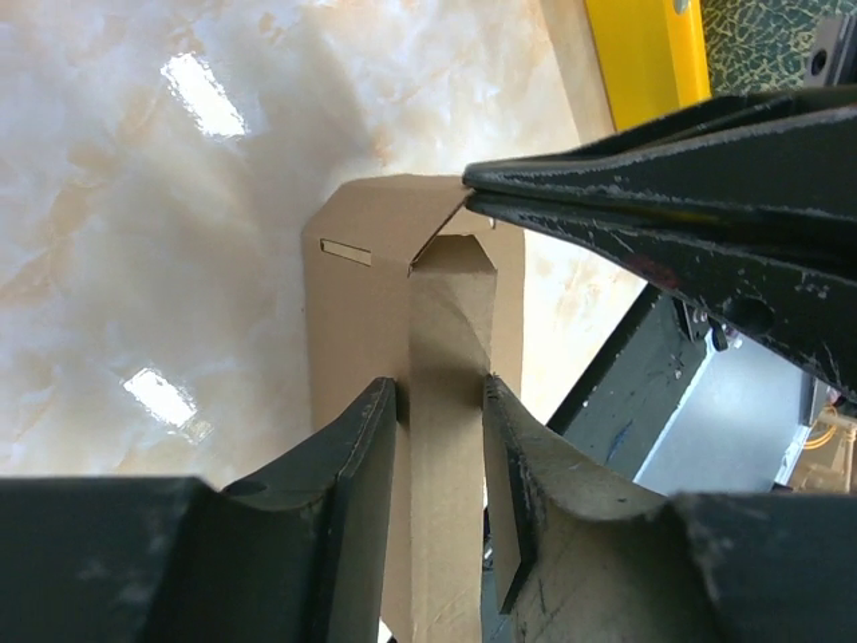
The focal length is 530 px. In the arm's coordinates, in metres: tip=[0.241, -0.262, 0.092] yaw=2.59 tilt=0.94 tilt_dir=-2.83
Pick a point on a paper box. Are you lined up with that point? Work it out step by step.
Paper box: pixel (355, 322)
Where the gripper would land if lowered straight down: (438, 389)
Error right in the picture ≈ -0.006 m
Error up in the picture ≈ 0.015 m
Picture right, in the arm's axes = (cos(yaw), sin(yaw)) = (cos(2.59), sin(2.59)) = (-0.852, 0.524)
Picture up, in the arm's axes = (-sin(yaw), cos(yaw)) = (-0.524, -0.852)
Move = error right × picture right + error up × picture up = -0.006 × (-0.852, 0.524) + 0.015 × (-0.524, -0.852) = (-0.003, -0.016) m
Target = tip + move = (0.241, -0.262) + (-0.003, -0.016) = (0.238, -0.278) m
Length of the move = √((-0.003)² + (-0.016)²) = 0.016 m
Lined up (within 0.02 m)? 0.016 < 0.02, so yes
